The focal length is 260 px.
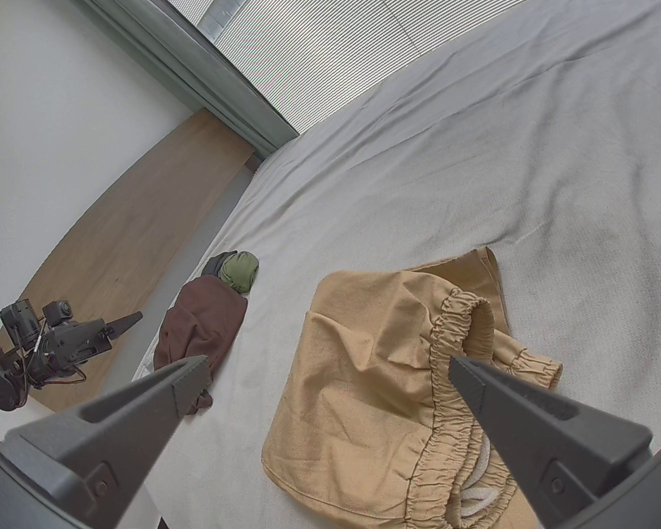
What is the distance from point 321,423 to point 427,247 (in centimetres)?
21.5

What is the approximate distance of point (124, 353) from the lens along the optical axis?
758 millimetres

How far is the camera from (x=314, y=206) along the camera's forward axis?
567 mm

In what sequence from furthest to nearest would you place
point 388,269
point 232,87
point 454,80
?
1. point 232,87
2. point 454,80
3. point 388,269

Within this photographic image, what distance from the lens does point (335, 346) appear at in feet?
0.782

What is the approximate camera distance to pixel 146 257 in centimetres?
87.0

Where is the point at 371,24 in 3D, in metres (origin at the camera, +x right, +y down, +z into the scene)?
(0.178, -1.002, 0.810)

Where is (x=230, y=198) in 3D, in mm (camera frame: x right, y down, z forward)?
(-499, -321, 1213)

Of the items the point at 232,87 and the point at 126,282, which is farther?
the point at 232,87

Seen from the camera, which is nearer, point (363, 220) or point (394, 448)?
point (394, 448)

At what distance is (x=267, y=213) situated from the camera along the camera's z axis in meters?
0.740

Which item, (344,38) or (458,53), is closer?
(458,53)

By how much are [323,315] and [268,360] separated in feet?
0.544

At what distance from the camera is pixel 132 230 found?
84.8cm

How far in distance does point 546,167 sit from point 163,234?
116.6cm

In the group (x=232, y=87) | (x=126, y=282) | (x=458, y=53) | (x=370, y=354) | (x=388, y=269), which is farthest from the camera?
(x=232, y=87)

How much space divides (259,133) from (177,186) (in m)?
0.532

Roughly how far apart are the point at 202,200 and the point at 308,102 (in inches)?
28.46

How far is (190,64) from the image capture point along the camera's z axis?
3.083ft

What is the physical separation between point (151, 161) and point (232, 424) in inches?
43.72

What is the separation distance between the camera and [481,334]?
0.524ft

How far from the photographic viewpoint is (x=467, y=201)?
28.7cm

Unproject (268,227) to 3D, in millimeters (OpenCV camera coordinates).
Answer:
(-169, -99, 690)
